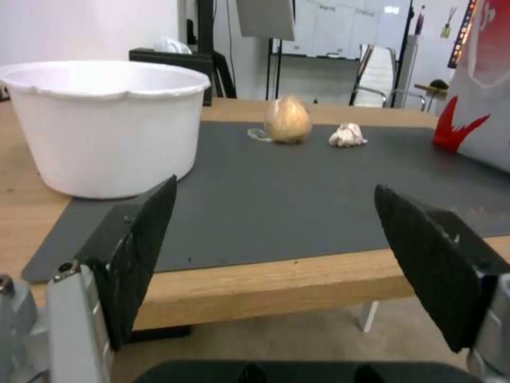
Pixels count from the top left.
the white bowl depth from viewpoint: 26.6 cm.
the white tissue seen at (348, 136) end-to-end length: 6.2 cm.
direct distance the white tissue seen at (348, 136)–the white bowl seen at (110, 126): 41.6 cm.
